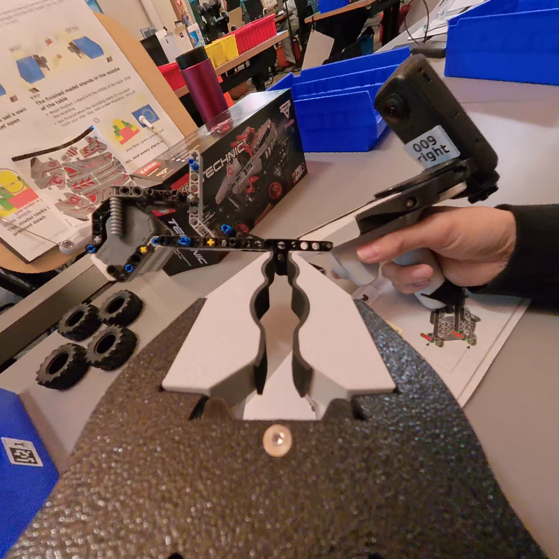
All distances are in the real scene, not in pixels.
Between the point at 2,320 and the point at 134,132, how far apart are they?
1.439 ft

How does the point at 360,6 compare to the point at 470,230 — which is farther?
the point at 360,6

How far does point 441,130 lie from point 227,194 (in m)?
0.256

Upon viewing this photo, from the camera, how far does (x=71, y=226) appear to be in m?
0.315

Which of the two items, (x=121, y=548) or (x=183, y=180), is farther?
(x=183, y=180)

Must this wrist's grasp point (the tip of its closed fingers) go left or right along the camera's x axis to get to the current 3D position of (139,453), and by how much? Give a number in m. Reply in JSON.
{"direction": "left", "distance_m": 0.029}

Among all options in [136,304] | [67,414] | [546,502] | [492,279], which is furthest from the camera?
[136,304]

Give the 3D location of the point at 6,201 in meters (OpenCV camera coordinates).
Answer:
(-0.347, -0.099, 0.298)

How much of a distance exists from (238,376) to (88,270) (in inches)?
21.66

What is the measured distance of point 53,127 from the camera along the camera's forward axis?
1.027 feet

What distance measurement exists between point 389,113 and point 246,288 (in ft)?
0.671

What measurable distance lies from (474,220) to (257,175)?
0.961 feet

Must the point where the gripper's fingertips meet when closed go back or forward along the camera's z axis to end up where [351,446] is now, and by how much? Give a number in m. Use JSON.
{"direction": "back", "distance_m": 0.104}

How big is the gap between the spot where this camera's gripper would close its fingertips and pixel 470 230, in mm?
143

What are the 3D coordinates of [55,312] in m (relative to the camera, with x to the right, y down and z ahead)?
(-0.394, 0.058, 0.412)

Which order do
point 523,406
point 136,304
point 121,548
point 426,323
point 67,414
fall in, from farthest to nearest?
point 136,304
point 67,414
point 426,323
point 523,406
point 121,548

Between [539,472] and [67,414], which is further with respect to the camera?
[67,414]

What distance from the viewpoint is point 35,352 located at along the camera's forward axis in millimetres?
363

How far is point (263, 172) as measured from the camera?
0.378 m

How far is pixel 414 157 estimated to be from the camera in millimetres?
218

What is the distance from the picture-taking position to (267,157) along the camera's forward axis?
374 mm

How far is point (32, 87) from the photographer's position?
0.300 m

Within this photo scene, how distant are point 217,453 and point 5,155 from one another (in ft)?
1.486

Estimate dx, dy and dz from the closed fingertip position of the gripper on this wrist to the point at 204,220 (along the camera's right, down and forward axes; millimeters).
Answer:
(-104, -68, 173)

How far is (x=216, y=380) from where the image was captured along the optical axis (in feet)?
0.215

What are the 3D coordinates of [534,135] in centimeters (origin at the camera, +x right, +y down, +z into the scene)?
(38.4, -21.7, 35.2)

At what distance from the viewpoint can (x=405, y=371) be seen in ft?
0.225
